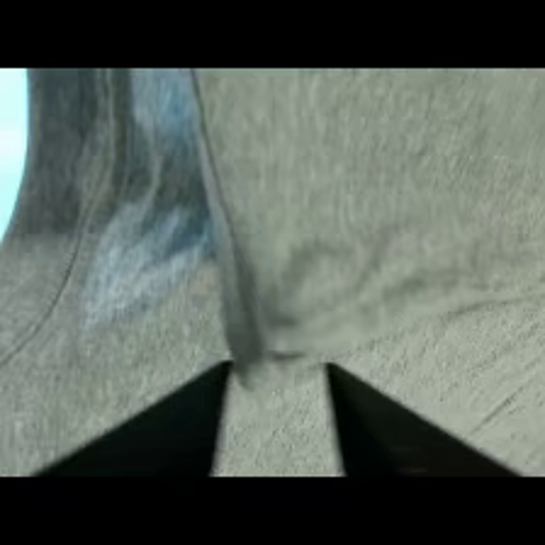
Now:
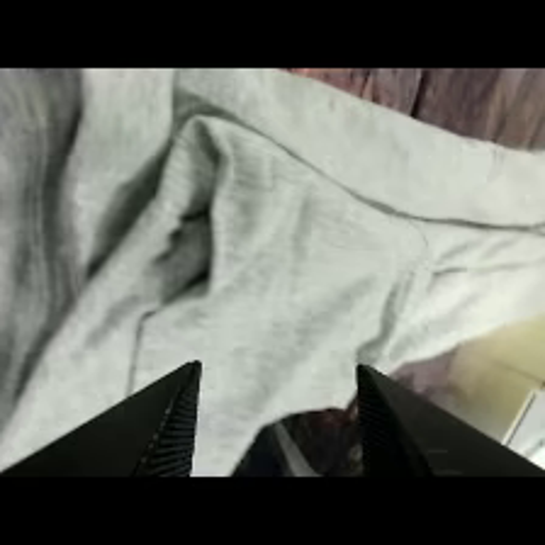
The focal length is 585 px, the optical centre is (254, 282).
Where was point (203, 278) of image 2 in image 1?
moved
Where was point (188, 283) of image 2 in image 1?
moved
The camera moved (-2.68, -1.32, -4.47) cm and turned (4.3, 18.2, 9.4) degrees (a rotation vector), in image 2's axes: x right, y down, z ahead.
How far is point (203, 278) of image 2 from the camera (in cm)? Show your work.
Same point in image 1: it moved, so can't triangulate
Depth by eye ≈ 24.1 cm
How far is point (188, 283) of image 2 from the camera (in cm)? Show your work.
Same point in image 1: it moved, so can't triangulate
Depth by eye ≈ 23.5 cm
